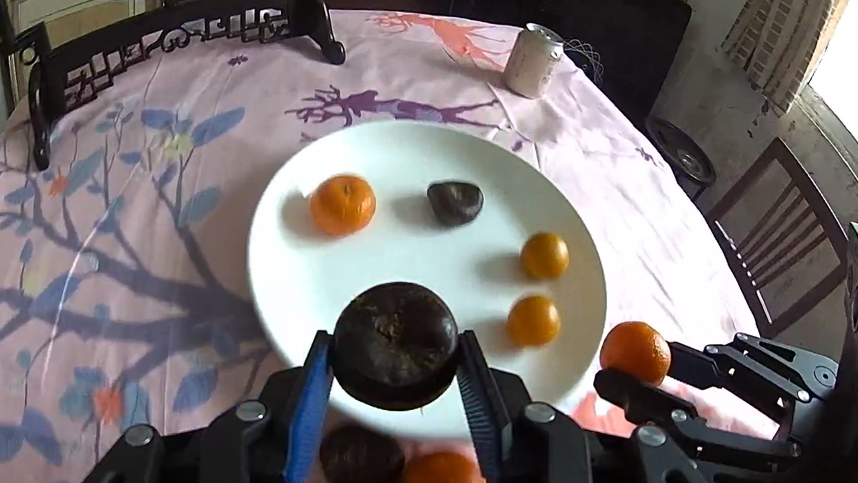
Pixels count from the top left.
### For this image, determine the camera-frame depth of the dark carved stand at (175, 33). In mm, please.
Maybe 348 mm.

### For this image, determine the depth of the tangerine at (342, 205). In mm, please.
Maybe 250 mm.

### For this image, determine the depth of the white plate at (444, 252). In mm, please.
Maybe 281 mm.

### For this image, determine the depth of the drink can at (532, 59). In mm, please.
Maybe 420 mm.

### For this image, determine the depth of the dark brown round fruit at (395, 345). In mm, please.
Maybe 111 mm.

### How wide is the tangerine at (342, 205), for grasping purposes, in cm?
roughly 4.5 cm

